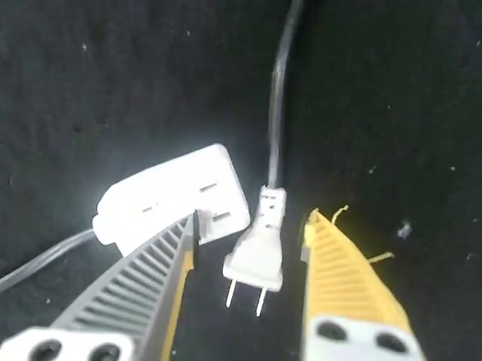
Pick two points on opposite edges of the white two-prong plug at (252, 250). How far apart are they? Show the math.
True size: about 1.9 cm
Endpoints: (233, 250), (281, 252)
Apparent size = sqrt((281 - 233)^2 + (252 - 250)^2) = 48 px
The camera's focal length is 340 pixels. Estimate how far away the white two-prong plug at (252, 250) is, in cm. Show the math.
Depth = focal length * true size / apparent size = 340 * 1.9 / 48 = 13.5 cm
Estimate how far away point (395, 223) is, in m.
0.147
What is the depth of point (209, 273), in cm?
14.9
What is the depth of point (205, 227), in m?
0.135
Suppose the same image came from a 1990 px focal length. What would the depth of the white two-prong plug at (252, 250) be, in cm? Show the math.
Depth = focal length * true size / apparent size = 1990 * 1.9 / 48 = 78.8 cm
